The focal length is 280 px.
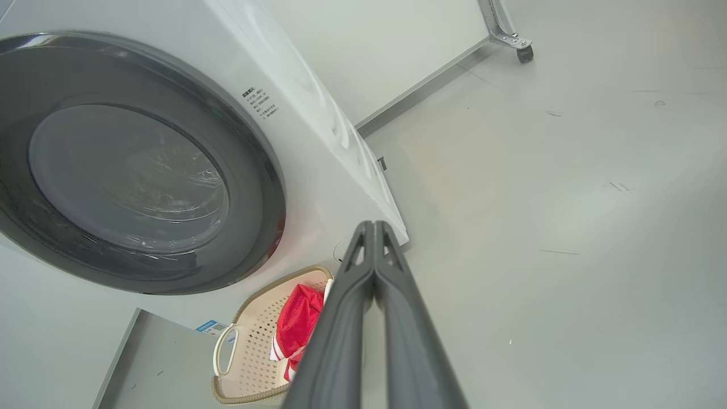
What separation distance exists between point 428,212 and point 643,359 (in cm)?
42.0

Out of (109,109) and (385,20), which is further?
(385,20)

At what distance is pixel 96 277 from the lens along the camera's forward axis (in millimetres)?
474

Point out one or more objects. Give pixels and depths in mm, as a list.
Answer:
- castor (524, 54): 797 mm

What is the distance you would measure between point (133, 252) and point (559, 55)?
110.2 cm

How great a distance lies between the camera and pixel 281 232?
1.521 ft

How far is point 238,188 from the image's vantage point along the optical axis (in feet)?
1.370

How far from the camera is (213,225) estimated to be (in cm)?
50.0

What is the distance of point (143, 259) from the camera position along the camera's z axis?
1.641 ft

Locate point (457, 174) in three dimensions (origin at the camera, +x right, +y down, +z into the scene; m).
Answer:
(0.238, -0.069, 0.683)

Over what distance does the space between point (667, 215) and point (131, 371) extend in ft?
5.046

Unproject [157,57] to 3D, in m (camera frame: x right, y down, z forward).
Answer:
(-0.224, -0.162, 0.304)

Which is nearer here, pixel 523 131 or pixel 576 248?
pixel 576 248

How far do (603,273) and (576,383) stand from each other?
0.517ft

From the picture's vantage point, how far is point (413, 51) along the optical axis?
0.894 metres

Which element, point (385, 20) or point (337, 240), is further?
point (385, 20)

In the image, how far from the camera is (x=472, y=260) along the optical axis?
0.518 metres

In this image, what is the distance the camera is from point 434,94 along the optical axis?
99.8 centimetres
